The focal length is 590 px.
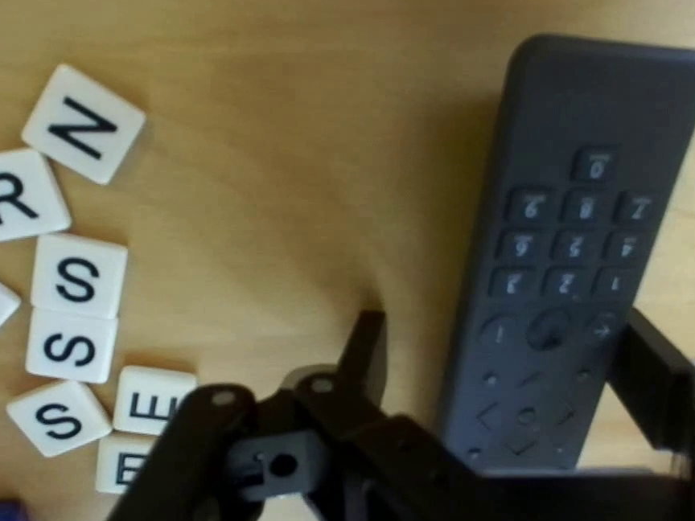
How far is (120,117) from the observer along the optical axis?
135 millimetres

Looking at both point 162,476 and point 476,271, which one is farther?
point 476,271

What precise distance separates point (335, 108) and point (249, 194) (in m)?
0.030

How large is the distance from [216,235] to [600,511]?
10.6 centimetres

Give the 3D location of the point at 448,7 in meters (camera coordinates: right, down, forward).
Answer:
(0.023, -0.058, 0.134)

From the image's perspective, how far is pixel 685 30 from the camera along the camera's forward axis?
14.2 centimetres

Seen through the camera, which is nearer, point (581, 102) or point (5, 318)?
point (581, 102)

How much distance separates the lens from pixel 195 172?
144 millimetres

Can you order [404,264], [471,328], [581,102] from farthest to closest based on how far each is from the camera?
[404,264], [471,328], [581,102]

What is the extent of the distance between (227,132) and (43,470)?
113 millimetres

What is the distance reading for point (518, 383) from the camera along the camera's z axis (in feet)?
0.487

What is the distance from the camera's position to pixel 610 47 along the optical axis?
0.112 m

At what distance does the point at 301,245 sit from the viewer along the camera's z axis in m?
0.155

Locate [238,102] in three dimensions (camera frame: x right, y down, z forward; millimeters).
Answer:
(-25, -36, 139)

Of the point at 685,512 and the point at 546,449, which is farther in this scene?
the point at 546,449

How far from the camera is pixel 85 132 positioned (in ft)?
0.445

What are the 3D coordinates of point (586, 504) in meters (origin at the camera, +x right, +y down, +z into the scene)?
(0.036, 0.037, 0.086)

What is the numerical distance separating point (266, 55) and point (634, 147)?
83 millimetres

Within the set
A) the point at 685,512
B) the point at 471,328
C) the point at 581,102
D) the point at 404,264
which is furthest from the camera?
the point at 404,264

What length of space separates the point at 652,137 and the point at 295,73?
80 mm

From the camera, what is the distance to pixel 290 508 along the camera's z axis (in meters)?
0.195

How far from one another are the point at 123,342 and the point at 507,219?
0.344ft

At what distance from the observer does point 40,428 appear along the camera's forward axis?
0.542 ft
